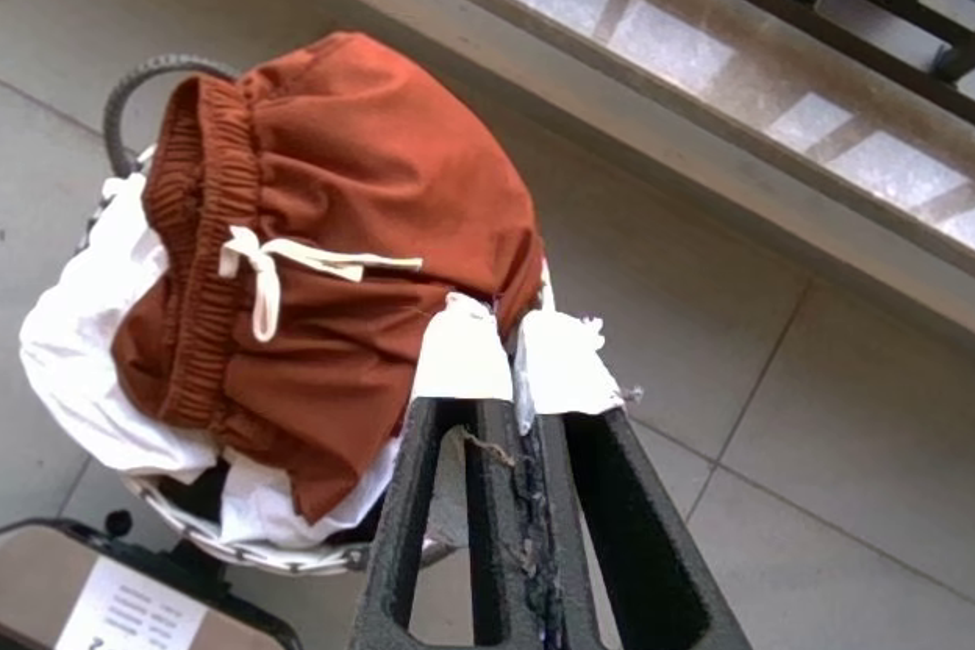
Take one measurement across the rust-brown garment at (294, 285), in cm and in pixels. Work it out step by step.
Physical span ≈ 29.7 cm
Edge pixels: (201, 429), (432, 76)
Apparent span = √((432 - 201)² + (429 - 76)²) = 422 px
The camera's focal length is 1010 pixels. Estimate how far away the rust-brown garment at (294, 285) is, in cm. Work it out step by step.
Depth = focal length × physical span / apparent span = 1010 × 29.7 / 422 = 71.1 cm
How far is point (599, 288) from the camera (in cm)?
115.5
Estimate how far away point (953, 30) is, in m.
0.803
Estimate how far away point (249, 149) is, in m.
0.660
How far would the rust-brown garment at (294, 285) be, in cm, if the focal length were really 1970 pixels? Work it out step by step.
Depth = focal length × physical span / apparent span = 1970 × 29.7 / 422 = 138.6 cm
